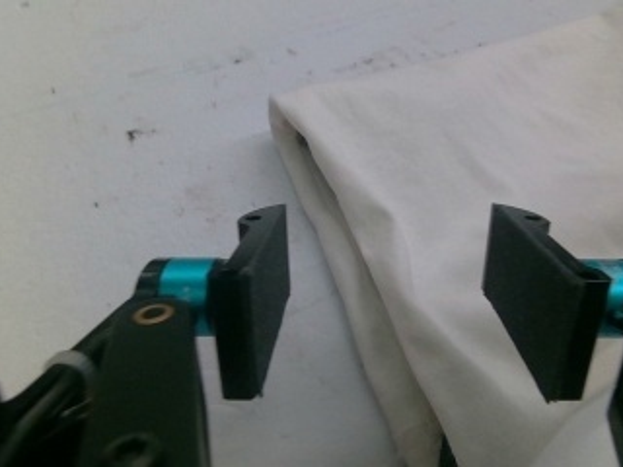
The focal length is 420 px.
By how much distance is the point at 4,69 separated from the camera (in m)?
0.237

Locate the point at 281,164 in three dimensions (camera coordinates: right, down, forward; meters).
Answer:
(-0.013, -0.031, 0.194)

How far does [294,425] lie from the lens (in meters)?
0.127

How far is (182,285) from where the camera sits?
8.3cm

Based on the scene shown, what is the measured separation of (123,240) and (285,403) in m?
0.090

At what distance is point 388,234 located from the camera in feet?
0.512

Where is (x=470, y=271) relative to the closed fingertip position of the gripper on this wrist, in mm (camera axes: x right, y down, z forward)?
(31, 6, 22)

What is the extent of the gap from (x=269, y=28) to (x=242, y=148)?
0.111m

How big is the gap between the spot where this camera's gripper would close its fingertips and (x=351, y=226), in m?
0.052

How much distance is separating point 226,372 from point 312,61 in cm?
20.7

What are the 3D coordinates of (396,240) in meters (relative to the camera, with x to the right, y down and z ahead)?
(0.032, 0.003, 0.155)

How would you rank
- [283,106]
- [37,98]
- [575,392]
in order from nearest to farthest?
[575,392]
[283,106]
[37,98]

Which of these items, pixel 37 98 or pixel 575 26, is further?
pixel 575 26

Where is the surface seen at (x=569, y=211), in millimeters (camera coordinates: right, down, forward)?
(107, -9, 165)

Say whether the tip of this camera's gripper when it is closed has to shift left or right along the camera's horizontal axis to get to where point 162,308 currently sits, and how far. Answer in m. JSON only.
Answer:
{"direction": "left", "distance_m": 0.046}

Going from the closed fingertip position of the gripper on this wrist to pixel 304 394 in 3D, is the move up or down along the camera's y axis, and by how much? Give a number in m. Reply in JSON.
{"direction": "down", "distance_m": 0.044}

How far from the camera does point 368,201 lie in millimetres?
162

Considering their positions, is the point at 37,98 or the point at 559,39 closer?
the point at 37,98

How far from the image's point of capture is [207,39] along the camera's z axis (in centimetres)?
25.7

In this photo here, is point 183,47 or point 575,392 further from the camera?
point 183,47

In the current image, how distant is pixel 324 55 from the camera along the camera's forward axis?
0.248 metres

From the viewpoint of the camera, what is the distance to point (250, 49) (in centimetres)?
25.1

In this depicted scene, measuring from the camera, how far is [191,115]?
215 mm

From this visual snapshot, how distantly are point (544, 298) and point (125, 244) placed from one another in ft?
0.486

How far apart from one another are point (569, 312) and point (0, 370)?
0.523 feet

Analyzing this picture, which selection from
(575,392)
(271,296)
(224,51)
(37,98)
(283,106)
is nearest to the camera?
(575,392)

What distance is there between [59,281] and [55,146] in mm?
75
